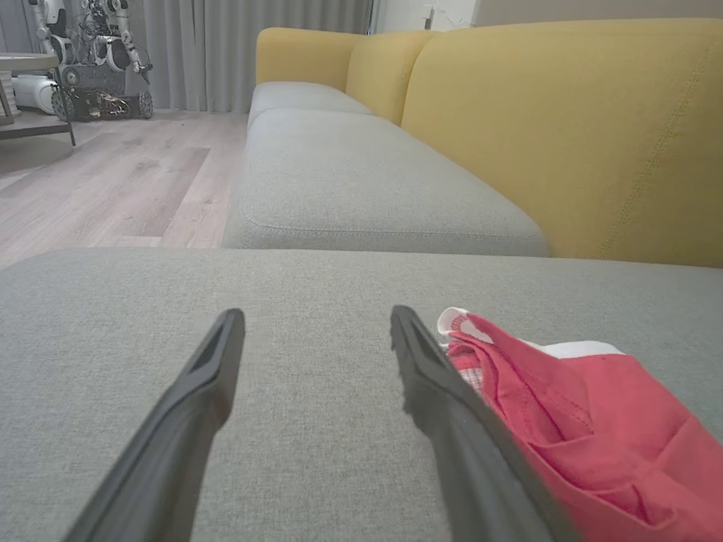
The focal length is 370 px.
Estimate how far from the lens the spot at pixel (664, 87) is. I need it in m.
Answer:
Roughly 0.570 metres.
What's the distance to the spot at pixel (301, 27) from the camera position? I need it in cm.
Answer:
About 316.6 centimetres.
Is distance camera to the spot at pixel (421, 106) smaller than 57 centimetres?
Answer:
No
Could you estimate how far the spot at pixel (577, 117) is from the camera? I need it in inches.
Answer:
The camera is 27.6 inches from the spot at pixel (577, 117).
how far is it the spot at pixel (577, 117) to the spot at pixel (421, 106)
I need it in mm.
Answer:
I get 755 millimetres.
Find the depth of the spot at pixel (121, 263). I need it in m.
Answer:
It's roughly 0.352 metres from the lens.
